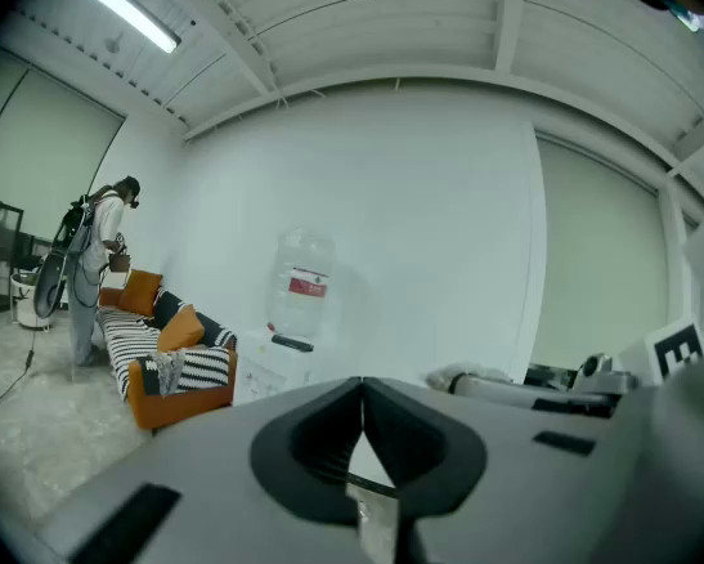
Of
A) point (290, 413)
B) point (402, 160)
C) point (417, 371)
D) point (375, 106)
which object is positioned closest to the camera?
point (290, 413)

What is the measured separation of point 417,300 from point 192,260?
6.125 feet

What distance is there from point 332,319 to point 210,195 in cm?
170.6

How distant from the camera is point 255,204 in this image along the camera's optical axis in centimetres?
130.6

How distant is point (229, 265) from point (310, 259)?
885 millimetres

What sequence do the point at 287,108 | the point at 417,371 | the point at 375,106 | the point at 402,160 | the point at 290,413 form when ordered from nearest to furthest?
the point at 290,413 < the point at 417,371 < the point at 402,160 < the point at 375,106 < the point at 287,108

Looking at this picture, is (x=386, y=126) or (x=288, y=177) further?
(x=288, y=177)

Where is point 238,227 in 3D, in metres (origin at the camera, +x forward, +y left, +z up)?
(1.328, 0.849, 0.407)

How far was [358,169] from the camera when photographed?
1070 mm

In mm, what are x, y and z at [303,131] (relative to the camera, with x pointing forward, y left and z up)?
(1284, 397, 1169)

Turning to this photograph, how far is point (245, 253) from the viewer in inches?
49.72

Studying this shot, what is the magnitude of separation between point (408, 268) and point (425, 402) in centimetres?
87.3

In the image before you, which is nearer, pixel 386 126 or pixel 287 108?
pixel 386 126

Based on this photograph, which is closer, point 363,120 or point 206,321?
point 363,120

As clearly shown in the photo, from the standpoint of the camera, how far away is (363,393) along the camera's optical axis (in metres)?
0.099

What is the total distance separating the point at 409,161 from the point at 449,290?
2.473 ft

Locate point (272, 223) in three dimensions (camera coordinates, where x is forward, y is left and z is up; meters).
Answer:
(1.219, 0.530, 0.387)

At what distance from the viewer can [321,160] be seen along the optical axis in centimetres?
117.4

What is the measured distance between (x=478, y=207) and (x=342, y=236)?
722mm

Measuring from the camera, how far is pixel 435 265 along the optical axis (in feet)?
2.835

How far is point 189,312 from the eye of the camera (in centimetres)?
121.2

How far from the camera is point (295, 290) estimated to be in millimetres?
766

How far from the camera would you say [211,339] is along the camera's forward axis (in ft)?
3.771
